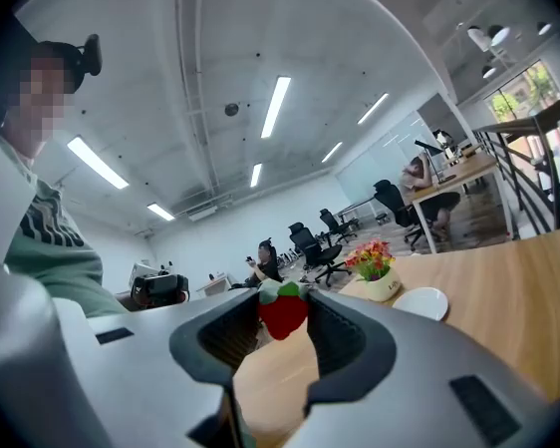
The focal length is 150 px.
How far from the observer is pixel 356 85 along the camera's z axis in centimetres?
293.5

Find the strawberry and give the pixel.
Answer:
(282, 313)

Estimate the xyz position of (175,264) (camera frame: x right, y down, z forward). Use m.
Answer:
(-3.523, 1.403, 4.479)

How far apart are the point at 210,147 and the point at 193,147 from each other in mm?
385

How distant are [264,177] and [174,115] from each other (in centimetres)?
375.6

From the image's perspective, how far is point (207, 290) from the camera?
4560 mm

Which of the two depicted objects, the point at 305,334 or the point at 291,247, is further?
the point at 291,247

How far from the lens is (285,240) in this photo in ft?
17.834

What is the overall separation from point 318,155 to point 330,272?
17.782 feet

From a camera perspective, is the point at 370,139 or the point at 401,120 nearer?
the point at 401,120

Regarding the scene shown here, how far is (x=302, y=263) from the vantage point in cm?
431.5

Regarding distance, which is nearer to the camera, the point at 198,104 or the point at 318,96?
the point at 198,104

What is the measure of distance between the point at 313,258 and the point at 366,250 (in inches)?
80.10

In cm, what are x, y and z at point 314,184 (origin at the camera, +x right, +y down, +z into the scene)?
(145.6, -169.1, 615.2)

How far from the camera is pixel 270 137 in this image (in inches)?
153.15

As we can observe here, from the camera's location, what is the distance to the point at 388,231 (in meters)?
2.895

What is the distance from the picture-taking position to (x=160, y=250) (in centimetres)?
444.1

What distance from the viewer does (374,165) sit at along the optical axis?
4668mm
